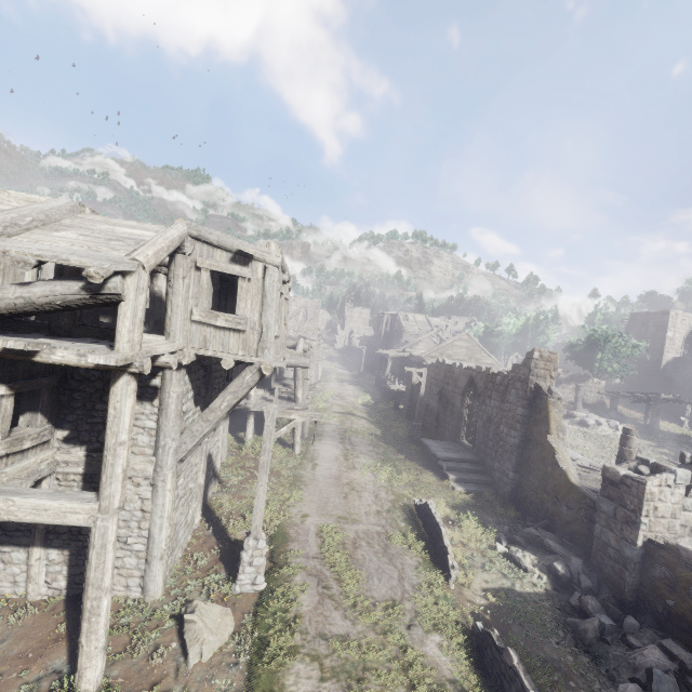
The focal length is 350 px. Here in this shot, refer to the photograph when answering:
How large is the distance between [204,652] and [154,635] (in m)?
1.35

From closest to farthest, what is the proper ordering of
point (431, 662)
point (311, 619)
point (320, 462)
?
point (431, 662), point (311, 619), point (320, 462)

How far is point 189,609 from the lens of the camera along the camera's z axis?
7.95 meters

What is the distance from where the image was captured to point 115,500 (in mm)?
6289

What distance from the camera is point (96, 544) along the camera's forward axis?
6.14 m

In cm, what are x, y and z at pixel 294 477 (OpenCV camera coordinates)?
(-223, 570, 1501)

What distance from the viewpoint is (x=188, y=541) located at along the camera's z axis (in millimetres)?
10414

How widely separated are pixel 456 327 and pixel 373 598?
236ft

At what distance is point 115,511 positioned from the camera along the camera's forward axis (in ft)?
20.7

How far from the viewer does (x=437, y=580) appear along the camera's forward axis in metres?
10.1

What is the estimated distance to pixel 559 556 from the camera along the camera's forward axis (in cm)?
1134

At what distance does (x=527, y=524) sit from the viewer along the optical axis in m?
13.7

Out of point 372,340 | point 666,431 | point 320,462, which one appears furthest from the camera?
point 372,340

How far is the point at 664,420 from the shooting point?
32.7 m

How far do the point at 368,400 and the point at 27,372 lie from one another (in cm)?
2896

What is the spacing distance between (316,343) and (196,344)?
32.7 m

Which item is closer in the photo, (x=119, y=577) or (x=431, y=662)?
(x=431, y=662)

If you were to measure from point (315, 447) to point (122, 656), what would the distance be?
11.8 meters

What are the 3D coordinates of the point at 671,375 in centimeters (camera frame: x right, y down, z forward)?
(3209, 293, 3406)

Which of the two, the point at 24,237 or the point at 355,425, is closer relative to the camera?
the point at 24,237

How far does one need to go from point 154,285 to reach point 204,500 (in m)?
7.88

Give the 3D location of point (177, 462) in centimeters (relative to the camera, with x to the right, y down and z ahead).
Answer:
(-424, 293, 873)

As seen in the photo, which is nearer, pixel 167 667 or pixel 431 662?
pixel 167 667
